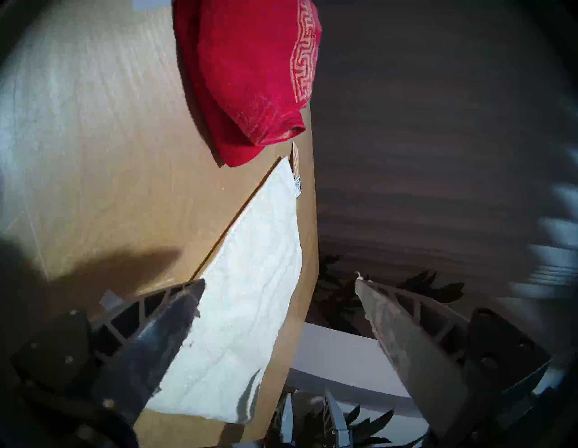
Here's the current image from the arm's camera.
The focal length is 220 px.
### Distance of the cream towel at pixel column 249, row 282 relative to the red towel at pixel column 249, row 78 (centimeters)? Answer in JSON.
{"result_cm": 23.0}

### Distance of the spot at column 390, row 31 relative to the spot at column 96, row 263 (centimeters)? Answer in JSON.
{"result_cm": 105.6}

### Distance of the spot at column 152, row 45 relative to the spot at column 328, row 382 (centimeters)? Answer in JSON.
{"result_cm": 105.4}

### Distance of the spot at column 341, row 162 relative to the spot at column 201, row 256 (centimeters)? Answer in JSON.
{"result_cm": 102.3}

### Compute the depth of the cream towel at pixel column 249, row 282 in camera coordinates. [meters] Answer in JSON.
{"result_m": 0.286}

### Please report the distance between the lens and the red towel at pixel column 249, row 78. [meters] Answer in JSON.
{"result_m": 0.178}

